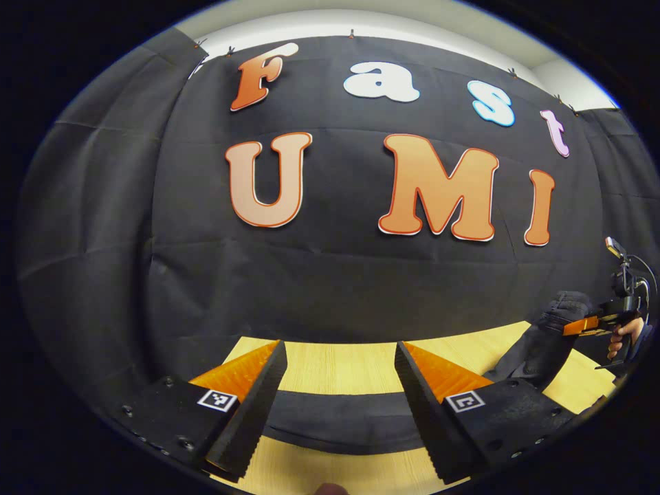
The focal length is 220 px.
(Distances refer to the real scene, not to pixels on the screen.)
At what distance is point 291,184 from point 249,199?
0.474 feet

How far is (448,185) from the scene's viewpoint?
55.3 cm

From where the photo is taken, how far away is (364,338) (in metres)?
0.680

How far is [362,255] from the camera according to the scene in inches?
24.43

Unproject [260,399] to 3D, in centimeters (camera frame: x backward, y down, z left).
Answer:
(-8.0, 8.4, 3.6)

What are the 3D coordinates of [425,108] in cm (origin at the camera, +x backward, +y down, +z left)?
(-52.2, -51.1, -29.8)

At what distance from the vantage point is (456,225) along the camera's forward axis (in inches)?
22.58

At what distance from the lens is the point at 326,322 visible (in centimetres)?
67.6

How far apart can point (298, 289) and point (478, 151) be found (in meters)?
0.763

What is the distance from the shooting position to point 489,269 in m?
0.597

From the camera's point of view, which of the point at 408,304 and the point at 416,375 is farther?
the point at 408,304

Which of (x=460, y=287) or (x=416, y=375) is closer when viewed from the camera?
(x=416, y=375)

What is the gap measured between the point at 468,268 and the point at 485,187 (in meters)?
0.301

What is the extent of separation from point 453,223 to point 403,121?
0.384 meters

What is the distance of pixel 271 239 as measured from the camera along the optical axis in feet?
2.122

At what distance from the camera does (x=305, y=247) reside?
632 mm

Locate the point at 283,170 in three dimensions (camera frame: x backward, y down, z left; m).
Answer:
(-0.610, -0.262, 0.140)

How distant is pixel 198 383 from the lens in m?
0.077

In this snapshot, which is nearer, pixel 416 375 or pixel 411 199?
pixel 416 375

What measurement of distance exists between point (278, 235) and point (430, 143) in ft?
1.821

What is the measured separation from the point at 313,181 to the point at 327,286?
1.145ft
